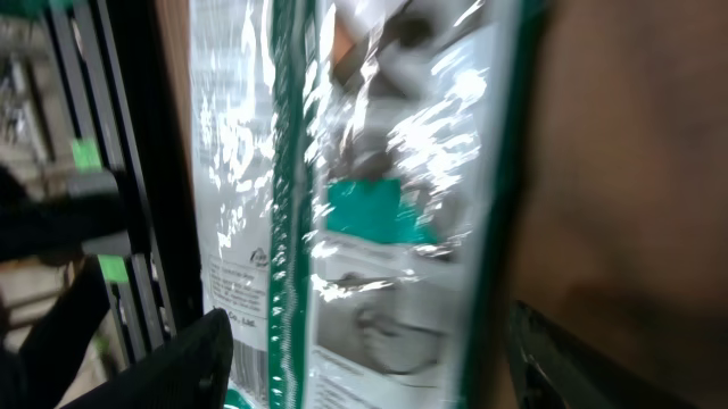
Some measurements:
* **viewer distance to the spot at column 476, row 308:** 12.9cm
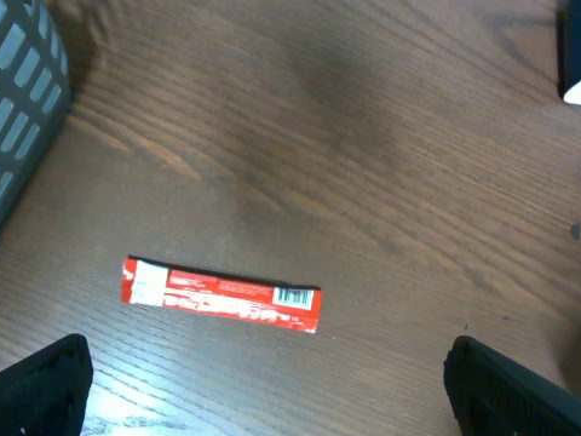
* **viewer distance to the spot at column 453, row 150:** 36.9cm
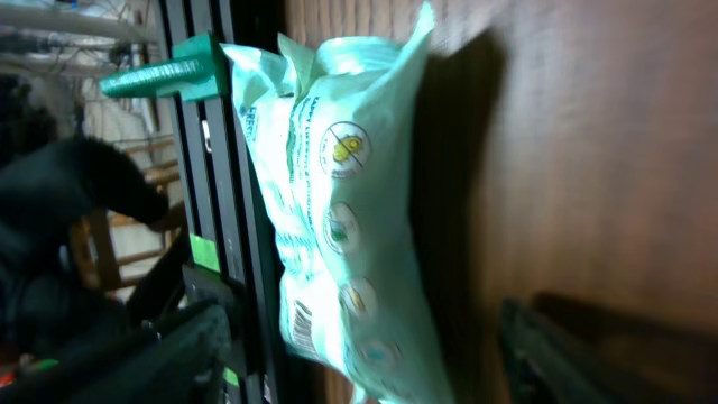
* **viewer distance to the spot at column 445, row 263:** 11.4cm
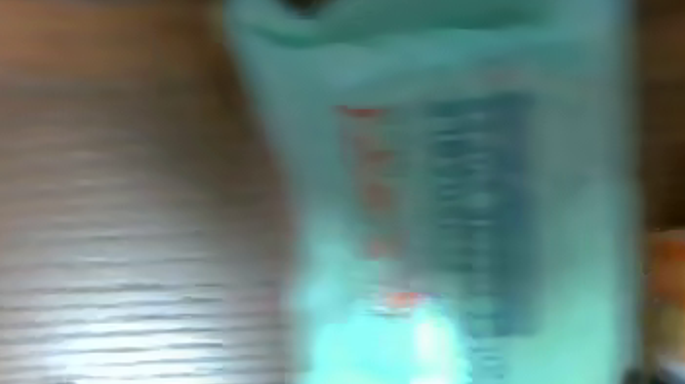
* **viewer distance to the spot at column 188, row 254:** 14.5cm
